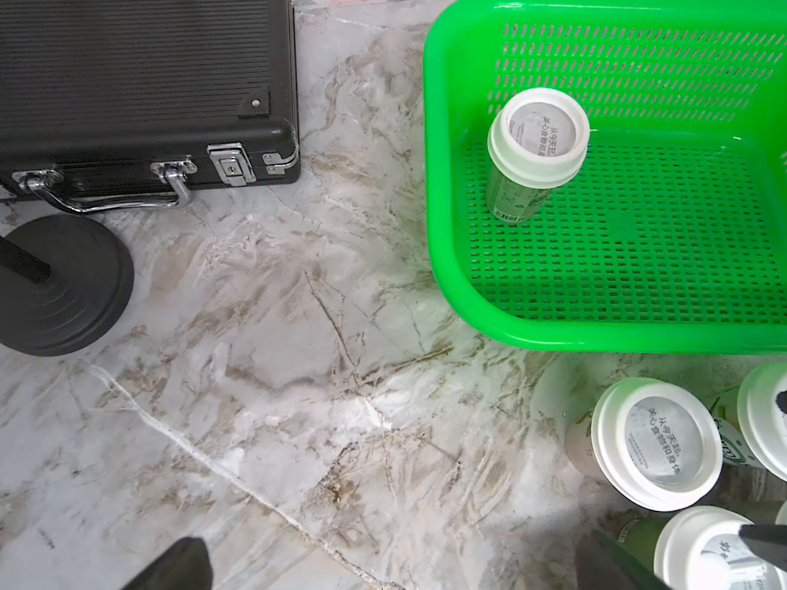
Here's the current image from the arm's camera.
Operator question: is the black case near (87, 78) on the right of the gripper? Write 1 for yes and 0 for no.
0
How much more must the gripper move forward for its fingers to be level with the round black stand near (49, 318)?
Around 20.2 centimetres forward.
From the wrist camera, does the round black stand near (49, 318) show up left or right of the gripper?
For the round black stand near (49, 318), it's left.
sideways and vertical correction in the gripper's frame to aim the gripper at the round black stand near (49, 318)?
Move the gripper 25.6 centimetres left and 3.5 centimetres down.
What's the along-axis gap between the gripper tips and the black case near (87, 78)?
Estimated 29.0 centimetres.
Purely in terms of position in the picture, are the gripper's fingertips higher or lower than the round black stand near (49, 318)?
The gripper's fingertips are lower in the picture.
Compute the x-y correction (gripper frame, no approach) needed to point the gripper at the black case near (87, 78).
In the gripper's own frame, pointing the fingers straight at the black case near (87, 78) calls for a shift of 23.5 centimetres left and 11.6 centimetres up.
